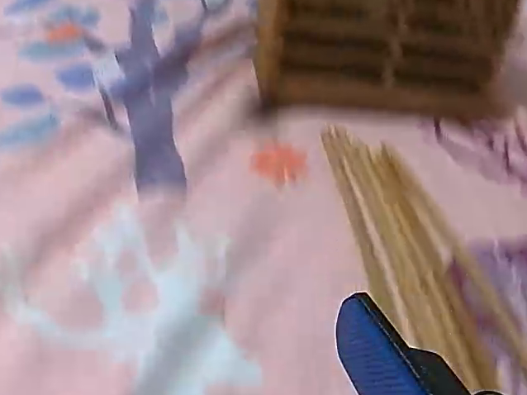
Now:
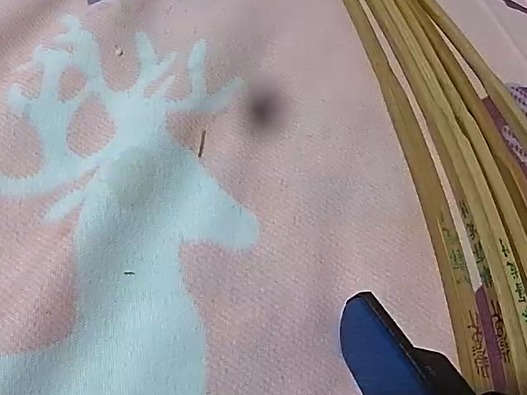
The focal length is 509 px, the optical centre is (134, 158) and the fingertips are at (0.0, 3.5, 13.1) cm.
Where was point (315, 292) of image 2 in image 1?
out of view
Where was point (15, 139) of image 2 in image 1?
[83, 302]
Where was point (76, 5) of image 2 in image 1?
[127, 195]
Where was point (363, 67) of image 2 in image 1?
[349, 246]
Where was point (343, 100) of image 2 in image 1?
[331, 273]
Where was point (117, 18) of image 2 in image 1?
[160, 208]
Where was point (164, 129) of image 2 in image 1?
[196, 298]
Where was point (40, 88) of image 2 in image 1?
[101, 264]
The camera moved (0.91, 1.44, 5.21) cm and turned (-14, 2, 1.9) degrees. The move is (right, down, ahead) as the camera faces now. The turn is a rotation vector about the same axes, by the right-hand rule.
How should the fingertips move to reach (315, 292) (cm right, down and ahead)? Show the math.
Match in image 1: out of view, so can't triangulate
Estimated depth ≈ 11.5 cm
Right of the camera ≈ 4.4 cm
Down from the camera ≈ 3.2 cm
Offset = (right, down, depth) - fingertips = (4.4, 3.2, 11.5) - (0.0, 3.5, 13.1) = (4.4, -0.3, -1.6) cm
Between the fingers? maybe
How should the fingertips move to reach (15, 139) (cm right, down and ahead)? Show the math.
Match in image 1: (83, 302)
Lens distortion: small
With the camera's turn undone = (83, 302) rotated by (14, -2, -1.9) degrees = (70, 176)
Disparity in x = 70 - 15 = 55 px
Pixels from centre = 70 - 134 = -64 px
Depth = (focal length · move right - pixels from centre · move ahead) / disparity = (509 · 0.91 - (-64) · 5.21) / 55 = (463.19 - (-333.44)) / 55 = 796.63 / 55 = 14.5 cm
Right of the camera = (x - centre x) · depth / focal length = (15 - 134) · 14.5 / 509 = -3.4 cm
Down from the camera = (y - centre y) · depth / focal length = (139 - 158) · 14.5 / 509 = -0.5 cm
Offset = (right, down, depth) - fingertips = (-3.4, -0.5, 14.5) - (0.0, 3.5, 13.1) = (-3.4, -4.0, 1.4) cm
Between the fingers? no
